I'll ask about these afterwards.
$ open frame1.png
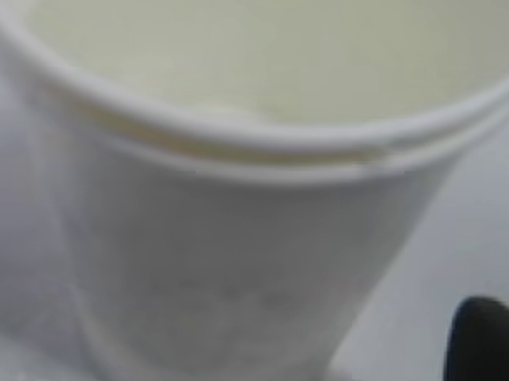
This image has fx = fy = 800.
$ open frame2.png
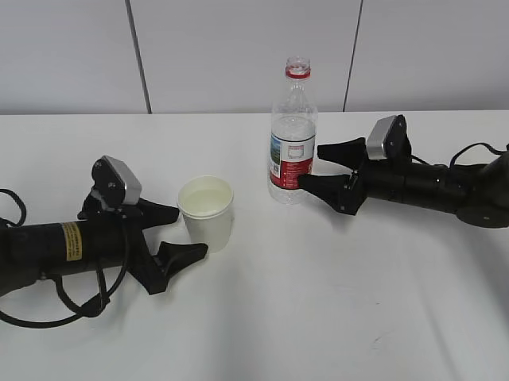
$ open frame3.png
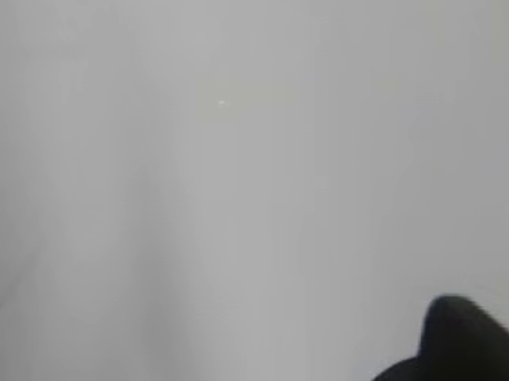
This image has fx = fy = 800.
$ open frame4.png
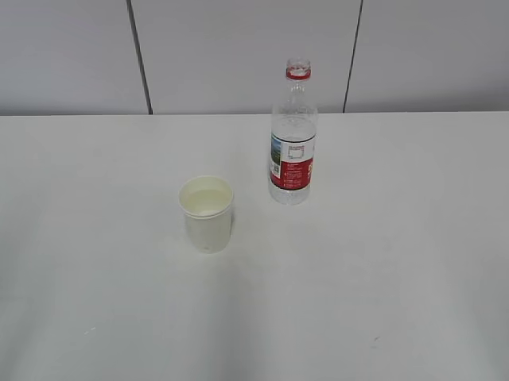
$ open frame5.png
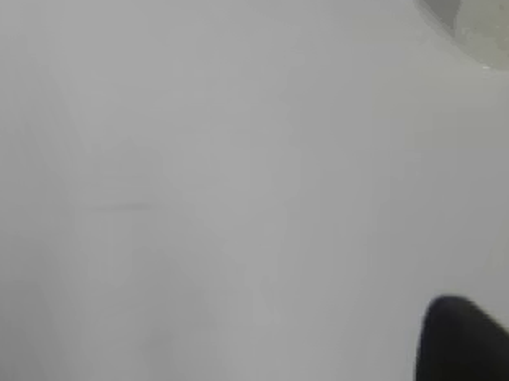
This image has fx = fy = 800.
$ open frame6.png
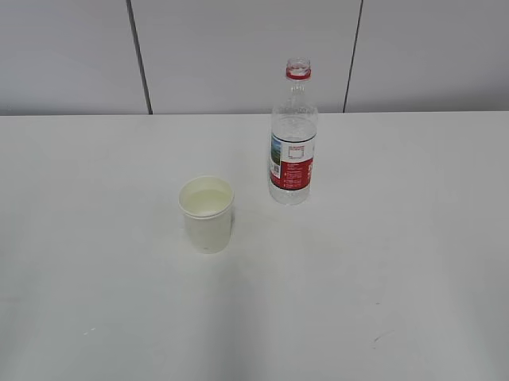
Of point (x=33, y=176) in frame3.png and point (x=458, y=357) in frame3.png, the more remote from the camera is point (x=33, y=176) in frame3.png.
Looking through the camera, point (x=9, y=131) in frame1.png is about 174 mm away.
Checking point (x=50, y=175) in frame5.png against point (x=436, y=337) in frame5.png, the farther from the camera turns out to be point (x=50, y=175) in frame5.png.
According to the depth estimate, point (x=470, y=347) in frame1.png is 114 mm from the camera.
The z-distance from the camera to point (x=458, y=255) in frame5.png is 397 mm.
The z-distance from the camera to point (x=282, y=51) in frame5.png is 468 mm.
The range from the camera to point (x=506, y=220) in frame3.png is 350 mm.
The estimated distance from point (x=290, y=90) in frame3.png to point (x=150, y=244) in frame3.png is 94 mm.
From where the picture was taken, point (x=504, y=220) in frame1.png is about 172 mm away.
